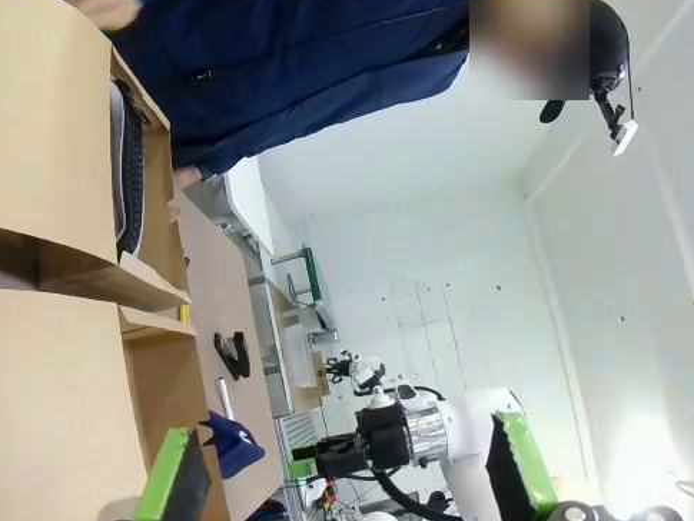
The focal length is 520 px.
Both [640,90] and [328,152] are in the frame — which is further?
[328,152]

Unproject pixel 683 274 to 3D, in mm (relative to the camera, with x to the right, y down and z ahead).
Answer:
(1513, 41, 2001)

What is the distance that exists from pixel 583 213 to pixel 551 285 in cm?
71.7

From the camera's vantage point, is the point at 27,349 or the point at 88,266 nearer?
the point at 27,349

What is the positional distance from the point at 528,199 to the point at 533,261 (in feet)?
1.490

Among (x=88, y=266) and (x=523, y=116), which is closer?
(x=88, y=266)

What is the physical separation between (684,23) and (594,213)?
1.318 meters

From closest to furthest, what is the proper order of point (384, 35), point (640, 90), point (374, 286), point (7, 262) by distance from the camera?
point (7, 262)
point (384, 35)
point (640, 90)
point (374, 286)

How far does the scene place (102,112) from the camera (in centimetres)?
40.9

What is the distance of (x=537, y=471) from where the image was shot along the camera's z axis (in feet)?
0.359

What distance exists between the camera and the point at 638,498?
2375 mm

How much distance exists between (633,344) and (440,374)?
139.7cm

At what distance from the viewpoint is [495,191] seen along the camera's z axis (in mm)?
3822

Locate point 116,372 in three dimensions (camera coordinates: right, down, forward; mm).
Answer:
(-171, 82, 354)

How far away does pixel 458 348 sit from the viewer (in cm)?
352.0

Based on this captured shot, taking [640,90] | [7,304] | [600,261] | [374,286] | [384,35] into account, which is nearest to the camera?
[7,304]

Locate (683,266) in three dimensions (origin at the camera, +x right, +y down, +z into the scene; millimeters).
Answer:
(1509, 9, 1998)

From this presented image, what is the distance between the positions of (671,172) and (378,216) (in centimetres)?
221.8

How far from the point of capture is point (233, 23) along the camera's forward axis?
72.9cm

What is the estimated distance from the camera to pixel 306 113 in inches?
34.18

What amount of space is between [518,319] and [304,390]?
1875mm

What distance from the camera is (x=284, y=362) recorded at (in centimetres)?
207.5

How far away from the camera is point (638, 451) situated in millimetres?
2400
